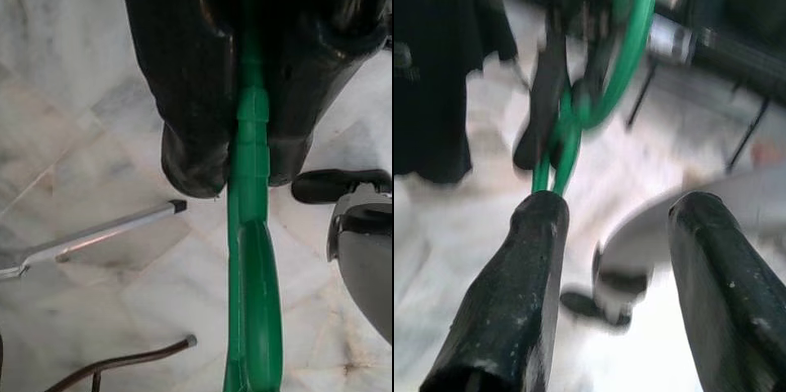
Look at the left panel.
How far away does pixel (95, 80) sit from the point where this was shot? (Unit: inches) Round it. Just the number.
31
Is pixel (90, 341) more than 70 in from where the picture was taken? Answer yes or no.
No.
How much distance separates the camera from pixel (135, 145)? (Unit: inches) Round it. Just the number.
32
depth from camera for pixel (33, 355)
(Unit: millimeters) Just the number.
1018
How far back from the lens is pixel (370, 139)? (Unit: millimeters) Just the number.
724
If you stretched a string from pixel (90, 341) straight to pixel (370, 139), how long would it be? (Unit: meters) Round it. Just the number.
0.78
